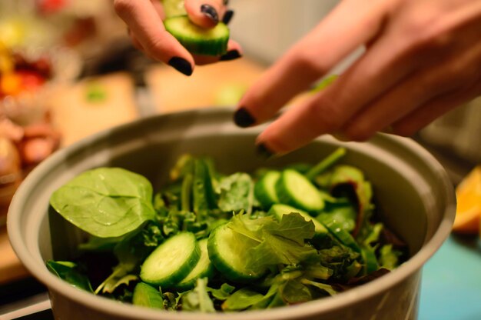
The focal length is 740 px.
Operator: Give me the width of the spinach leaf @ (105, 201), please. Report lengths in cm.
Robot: 4.3
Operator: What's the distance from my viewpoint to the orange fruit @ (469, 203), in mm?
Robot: 583
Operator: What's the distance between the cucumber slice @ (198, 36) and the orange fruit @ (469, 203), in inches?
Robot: 10.7
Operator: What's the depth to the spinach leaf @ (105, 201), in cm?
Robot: 46.2
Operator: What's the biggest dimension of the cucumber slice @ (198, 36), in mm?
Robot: 39
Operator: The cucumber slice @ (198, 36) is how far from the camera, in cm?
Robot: 43.8
